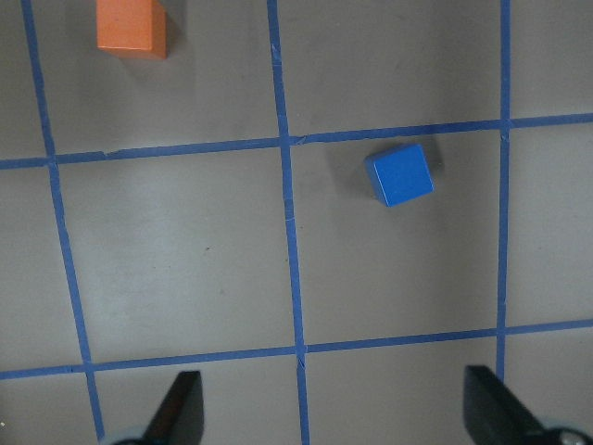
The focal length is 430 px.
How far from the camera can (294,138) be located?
1.491ft

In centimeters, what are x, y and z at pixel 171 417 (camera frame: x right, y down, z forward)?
(-3.4, 5.2, 11.6)

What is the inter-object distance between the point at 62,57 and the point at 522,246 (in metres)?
0.531

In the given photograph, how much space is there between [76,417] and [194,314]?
0.634 feet

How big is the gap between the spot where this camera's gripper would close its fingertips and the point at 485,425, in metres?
0.054

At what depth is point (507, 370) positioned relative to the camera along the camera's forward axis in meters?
0.519

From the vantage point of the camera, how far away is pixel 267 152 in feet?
1.497

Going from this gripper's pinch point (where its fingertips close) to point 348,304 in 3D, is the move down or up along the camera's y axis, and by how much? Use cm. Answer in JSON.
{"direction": "down", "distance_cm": 3.5}

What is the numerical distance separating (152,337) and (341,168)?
11.32 inches

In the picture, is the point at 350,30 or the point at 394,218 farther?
the point at 394,218

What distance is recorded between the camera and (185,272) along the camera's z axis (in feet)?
1.572

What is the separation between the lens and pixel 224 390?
0.512 meters

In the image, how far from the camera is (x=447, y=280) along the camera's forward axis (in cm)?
49.3

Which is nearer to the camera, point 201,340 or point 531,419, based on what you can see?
point 531,419

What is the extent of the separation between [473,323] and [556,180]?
0.608 feet

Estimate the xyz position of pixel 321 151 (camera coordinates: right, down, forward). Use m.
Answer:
(0.026, -0.077, 0.458)

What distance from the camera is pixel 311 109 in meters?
0.449

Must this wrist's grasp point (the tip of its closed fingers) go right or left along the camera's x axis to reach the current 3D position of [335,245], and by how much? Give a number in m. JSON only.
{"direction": "right", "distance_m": 0.030}

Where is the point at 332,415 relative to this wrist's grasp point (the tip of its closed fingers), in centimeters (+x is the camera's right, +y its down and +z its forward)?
(3.0, 17.6, 36.4)

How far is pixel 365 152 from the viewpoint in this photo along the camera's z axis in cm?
46.0

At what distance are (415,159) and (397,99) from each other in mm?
79

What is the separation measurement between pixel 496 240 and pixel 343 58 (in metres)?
0.262

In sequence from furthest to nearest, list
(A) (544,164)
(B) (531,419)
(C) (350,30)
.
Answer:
(A) (544,164) > (C) (350,30) > (B) (531,419)

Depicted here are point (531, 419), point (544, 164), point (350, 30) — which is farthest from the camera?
point (544, 164)

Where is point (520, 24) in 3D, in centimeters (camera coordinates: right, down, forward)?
(22.8, -20.4, 43.8)

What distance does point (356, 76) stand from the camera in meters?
0.444
